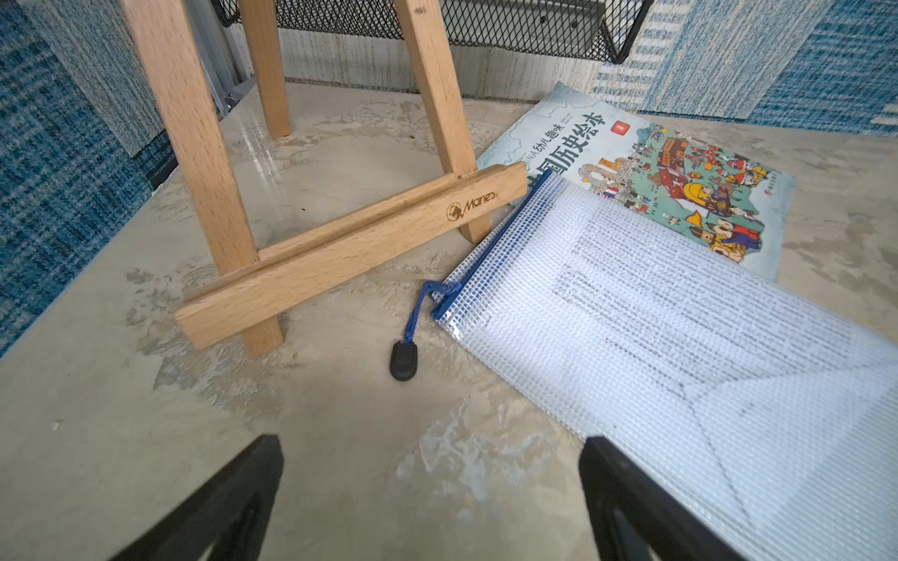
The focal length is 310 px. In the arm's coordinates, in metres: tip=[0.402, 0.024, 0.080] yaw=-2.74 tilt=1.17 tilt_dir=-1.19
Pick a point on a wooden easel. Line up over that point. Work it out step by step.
Wooden easel: at (340, 252)
Going straight down, the gripper lands at: (430, 484)
Gap right in the image: about -0.045 m
Gap up in the image: about 0.077 m
Image right, in the arm's axes = (cos(yaw), sin(yaw)) = (cos(-2.74), sin(-2.74)) = (-0.920, -0.391)
Image up, in the arm's axes = (-sin(yaw), cos(yaw)) = (0.391, -0.920)
Move = gap right * image right + gap up * image up = -0.045 * (-0.920, -0.391) + 0.077 * (0.391, -0.920) = (0.072, -0.053) m
New position = tip + move = (0.402, 0.024) + (0.072, -0.053) = (0.474, -0.029) m
Length of the move = sqrt(0.072^2 + (-0.053)^2) = 0.089 m
Lined up already (within 0.02 m)? 0.089 >= 0.02, so no
